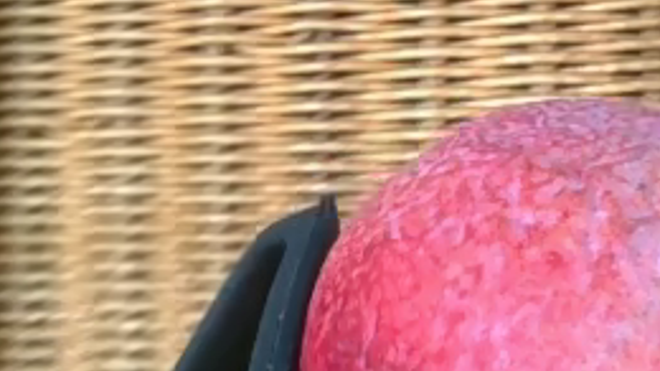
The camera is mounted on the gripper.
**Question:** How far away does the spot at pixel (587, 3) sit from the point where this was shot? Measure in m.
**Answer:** That's 0.208 meters.

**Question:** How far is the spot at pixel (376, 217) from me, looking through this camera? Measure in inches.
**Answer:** That's 3.5 inches.

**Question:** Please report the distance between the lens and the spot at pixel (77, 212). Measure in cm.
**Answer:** That's 25.0 centimeters.

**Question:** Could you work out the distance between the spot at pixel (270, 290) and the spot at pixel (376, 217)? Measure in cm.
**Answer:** About 2.1 centimeters, straight-line.

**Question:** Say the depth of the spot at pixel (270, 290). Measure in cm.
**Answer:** It's 10.3 centimeters away.

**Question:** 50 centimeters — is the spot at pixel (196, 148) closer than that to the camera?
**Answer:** Yes.

